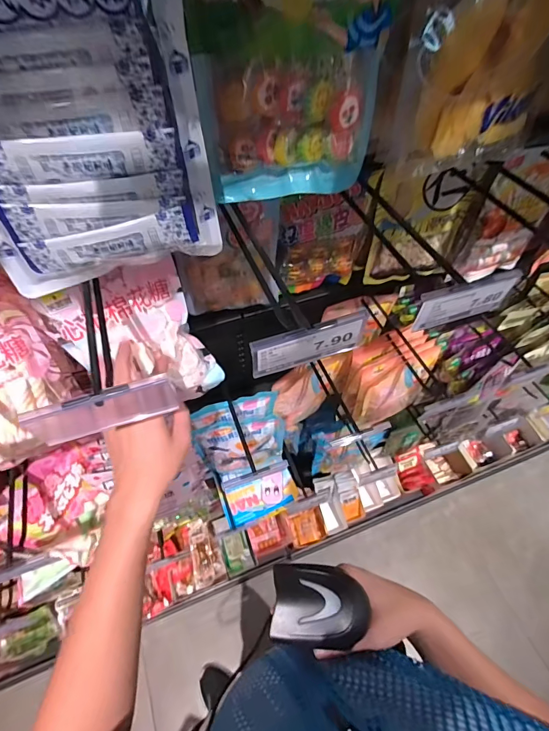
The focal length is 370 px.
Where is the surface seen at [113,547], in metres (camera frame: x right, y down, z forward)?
(-0.155, 0.175, 0.360)

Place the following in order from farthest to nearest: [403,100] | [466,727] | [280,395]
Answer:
[280,395] → [403,100] → [466,727]

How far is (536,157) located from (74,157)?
62.3 cm

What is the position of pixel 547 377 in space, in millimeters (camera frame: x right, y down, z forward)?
(898, 41, 1228)

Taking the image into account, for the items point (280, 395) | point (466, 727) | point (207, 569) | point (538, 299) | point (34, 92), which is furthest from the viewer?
point (207, 569)

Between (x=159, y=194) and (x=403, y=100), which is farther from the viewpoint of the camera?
(x=403, y=100)

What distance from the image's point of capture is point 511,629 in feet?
4.02

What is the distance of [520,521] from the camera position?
1.42 metres

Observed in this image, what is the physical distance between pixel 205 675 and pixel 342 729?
3.673ft

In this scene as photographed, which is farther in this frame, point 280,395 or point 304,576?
point 280,395

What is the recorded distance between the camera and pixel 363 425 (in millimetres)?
853

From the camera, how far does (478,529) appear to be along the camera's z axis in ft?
4.50

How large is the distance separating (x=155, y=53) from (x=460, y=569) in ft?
5.21

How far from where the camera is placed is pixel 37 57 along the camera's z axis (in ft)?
0.70

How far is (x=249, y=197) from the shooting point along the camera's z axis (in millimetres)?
372

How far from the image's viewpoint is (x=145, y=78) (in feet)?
0.77

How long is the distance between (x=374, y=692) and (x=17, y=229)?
45.6cm

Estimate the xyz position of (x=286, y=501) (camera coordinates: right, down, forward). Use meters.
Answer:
(0.027, 0.308, 0.845)

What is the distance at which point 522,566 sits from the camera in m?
1.35

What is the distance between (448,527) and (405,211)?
1212mm

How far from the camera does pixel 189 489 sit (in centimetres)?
64.1

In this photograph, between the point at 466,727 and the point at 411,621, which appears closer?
the point at 466,727

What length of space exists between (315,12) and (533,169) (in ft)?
1.58
